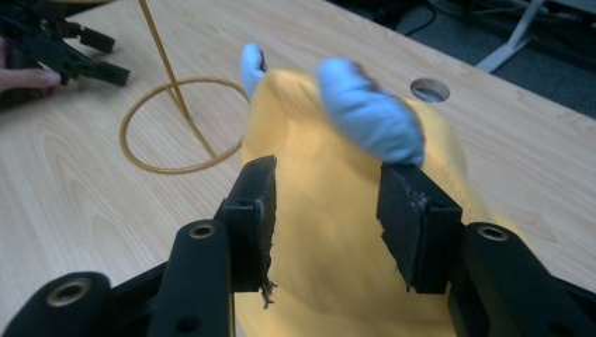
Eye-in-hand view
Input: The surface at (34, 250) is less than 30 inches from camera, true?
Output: yes
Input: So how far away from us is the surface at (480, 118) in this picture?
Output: It's 14.3 inches away.
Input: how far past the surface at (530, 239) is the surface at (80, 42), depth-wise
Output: 6.2 inches.
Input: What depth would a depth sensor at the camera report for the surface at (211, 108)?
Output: Somewhere near 15.0 inches.
